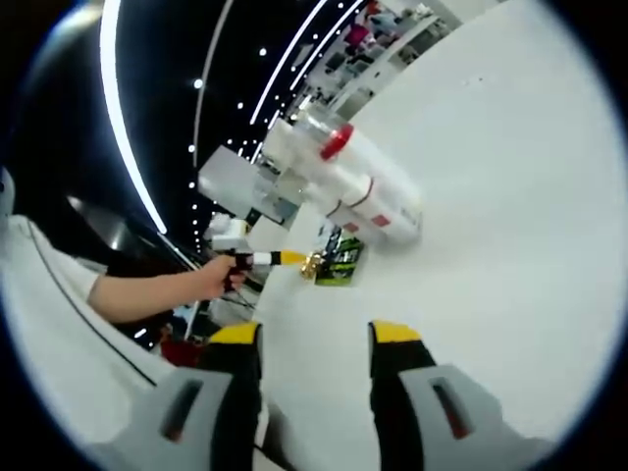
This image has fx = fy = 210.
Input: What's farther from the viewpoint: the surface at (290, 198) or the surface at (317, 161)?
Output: the surface at (290, 198)
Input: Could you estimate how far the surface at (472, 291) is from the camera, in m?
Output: 0.114 m
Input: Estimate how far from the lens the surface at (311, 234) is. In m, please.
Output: 0.501 m
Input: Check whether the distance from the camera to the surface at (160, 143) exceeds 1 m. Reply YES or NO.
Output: YES
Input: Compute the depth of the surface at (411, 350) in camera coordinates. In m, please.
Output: 0.071 m
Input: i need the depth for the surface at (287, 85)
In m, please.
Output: 4.564 m
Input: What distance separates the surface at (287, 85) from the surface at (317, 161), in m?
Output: 5.949 m
